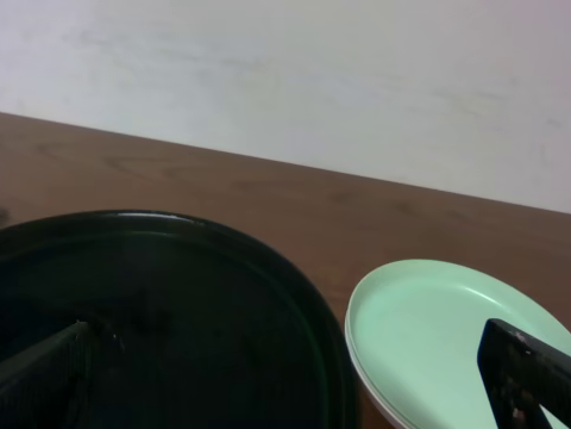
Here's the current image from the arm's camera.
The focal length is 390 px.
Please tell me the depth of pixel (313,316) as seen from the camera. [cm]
32.3 cm
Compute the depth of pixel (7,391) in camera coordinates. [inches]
2.5 in
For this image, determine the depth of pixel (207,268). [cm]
36.8 cm
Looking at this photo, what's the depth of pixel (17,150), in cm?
53.8 cm
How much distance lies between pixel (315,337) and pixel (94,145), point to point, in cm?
46.1 cm
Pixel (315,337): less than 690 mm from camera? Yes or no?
Yes
